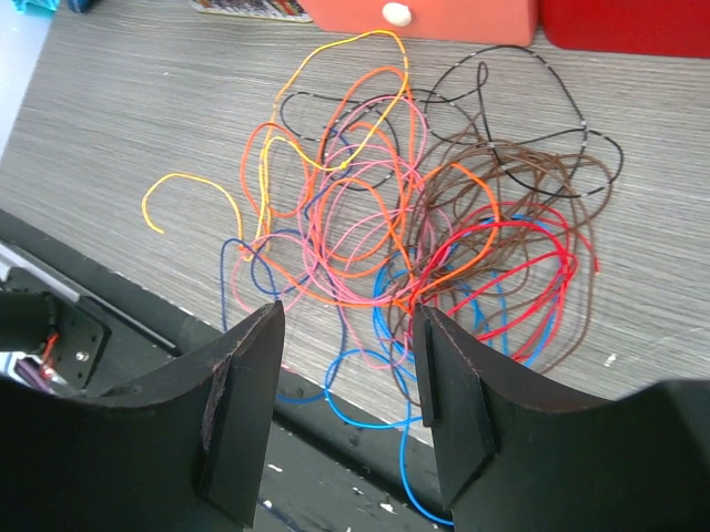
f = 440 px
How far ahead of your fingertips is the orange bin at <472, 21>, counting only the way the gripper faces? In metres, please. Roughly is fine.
0.23
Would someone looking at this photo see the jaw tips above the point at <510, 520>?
yes
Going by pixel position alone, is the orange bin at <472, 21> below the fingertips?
no
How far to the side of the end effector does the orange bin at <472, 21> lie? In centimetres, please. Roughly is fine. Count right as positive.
+8
